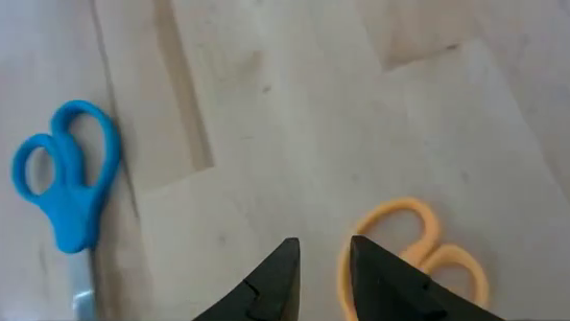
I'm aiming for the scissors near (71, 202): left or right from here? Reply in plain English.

Compared with the jaws, the scissors near (71, 202) is off to the left.

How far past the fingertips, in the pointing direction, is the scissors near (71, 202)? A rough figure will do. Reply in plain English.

Measured along the approach axis, the fingertips are short of the scissors near (71, 202) by 5 centimeters.

